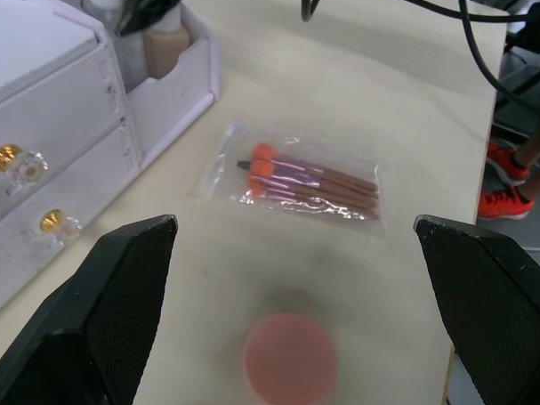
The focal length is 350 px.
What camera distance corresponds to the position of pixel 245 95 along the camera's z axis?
358mm

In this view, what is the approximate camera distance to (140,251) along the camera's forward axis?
7.4 cm

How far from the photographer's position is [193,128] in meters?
0.322

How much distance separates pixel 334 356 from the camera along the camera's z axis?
0.197m

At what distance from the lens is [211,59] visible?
0.988ft

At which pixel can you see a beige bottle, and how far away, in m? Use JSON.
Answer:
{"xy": [164, 53], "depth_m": 0.277}

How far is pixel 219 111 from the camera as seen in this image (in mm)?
339

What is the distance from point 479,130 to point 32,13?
387 millimetres

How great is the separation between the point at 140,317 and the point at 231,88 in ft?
1.065

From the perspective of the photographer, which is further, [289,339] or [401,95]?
[401,95]

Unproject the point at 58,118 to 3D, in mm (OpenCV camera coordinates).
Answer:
(-109, -43, 176)

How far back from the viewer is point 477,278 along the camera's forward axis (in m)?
0.074

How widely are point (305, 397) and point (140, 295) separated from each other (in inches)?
5.65

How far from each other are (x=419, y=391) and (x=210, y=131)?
9.99 inches

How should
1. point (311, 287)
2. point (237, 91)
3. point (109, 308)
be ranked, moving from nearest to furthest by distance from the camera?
point (109, 308)
point (311, 287)
point (237, 91)

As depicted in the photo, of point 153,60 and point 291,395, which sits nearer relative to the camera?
point 291,395

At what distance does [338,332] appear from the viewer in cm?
21.9

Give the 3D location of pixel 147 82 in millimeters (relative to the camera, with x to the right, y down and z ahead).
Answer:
(-86, -84, 242)
